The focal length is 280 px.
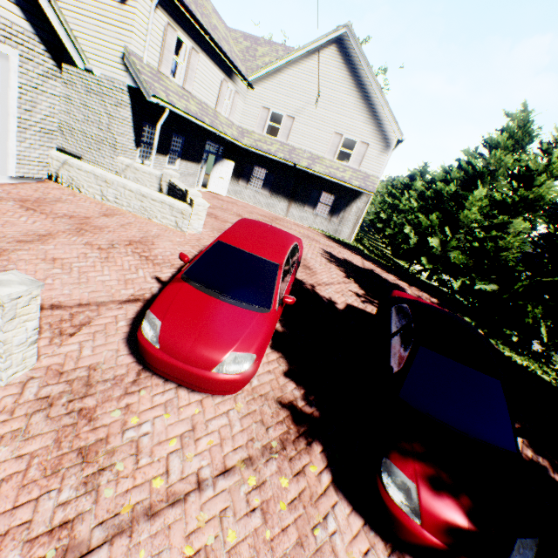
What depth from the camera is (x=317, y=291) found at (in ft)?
26.0

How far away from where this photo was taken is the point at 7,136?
7.20 metres

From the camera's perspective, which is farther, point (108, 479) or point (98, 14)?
point (98, 14)

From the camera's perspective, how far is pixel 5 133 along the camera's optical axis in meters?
7.14

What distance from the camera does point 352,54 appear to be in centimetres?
1633

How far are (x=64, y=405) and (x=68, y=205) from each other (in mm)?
6204

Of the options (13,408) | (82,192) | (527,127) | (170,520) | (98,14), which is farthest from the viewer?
(527,127)

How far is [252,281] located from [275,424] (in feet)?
7.40

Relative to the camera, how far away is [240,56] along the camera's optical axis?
1955 cm

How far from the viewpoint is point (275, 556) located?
2891mm

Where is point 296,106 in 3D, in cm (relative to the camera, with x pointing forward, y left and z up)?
(1770, -113, 1093)

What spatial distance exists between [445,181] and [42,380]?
94.8 feet

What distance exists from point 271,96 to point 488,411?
19.8m

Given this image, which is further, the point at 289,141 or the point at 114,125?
the point at 289,141

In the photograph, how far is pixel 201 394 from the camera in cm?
417

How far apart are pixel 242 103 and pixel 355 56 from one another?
23.8ft

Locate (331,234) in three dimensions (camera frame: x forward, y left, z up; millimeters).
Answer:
(19312, -3651, 3108)

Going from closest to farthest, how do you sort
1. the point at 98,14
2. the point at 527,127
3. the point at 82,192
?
the point at 82,192 → the point at 98,14 → the point at 527,127

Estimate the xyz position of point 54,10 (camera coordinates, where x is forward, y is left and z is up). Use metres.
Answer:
(6.57, 5.28, 6.33)

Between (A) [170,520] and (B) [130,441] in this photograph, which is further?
(B) [130,441]

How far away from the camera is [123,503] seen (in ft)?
9.45

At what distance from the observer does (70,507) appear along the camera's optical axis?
2.73m

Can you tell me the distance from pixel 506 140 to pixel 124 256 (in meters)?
22.2
